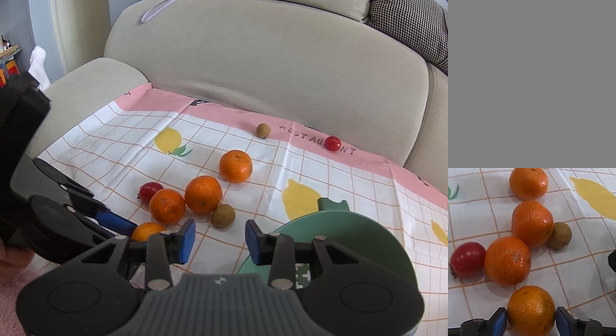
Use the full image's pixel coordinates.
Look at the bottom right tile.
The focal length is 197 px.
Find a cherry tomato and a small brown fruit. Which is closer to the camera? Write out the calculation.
Cherry tomato: pixel (467, 259), depth ≈ 16.3 cm
Small brown fruit: pixel (559, 234), depth ≈ 20.1 cm
Comparison: 16.3 < 20.1
Answer: cherry tomato
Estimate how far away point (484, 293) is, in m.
0.175
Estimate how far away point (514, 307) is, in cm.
14.2
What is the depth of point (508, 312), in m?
0.146
